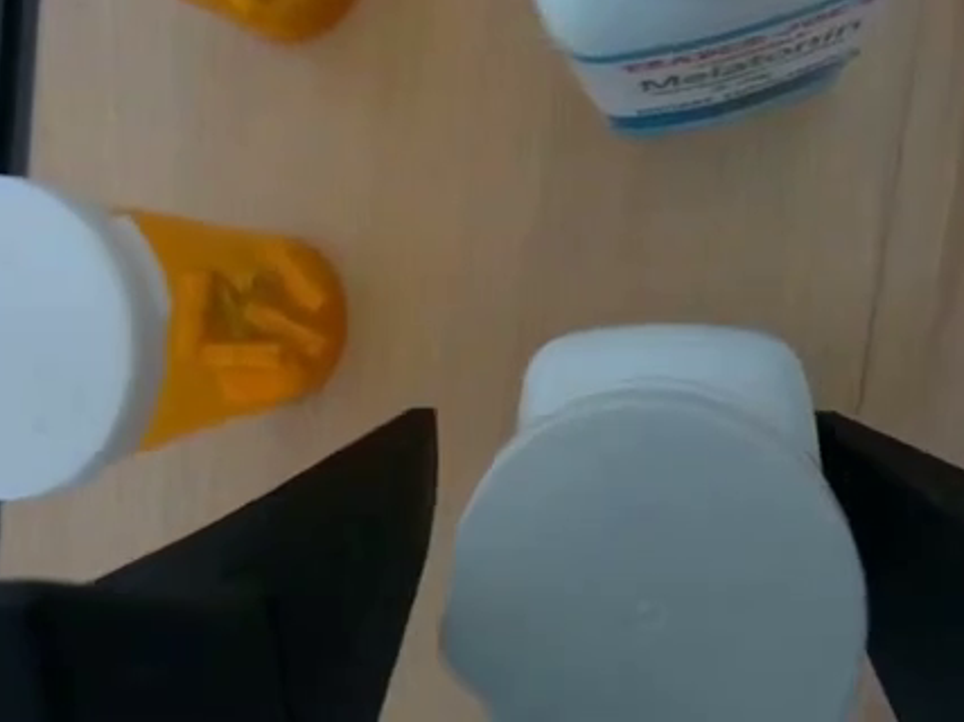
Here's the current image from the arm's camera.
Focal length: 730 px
Prompt: Could you tell me how far to the left or right the white bottle at (707, 3) is from the fingers?
Response: 0.5cm right.

Prompt: Does the end effector need a leftward or rightward shift to align with the white cap at (14, 301)?
Options: right | left
Response: left

Prompt: Going by the picture from the wrist, should the gripper shift up or shift down to point at the white bottle at (707, 3)?
Options: up | down
Response: up

Prompt: From the gripper's perspective, how far above or below its aim is the white cap at (14, 301)?
Options: 2.5cm up | 2.5cm down
Response: 2.5cm up

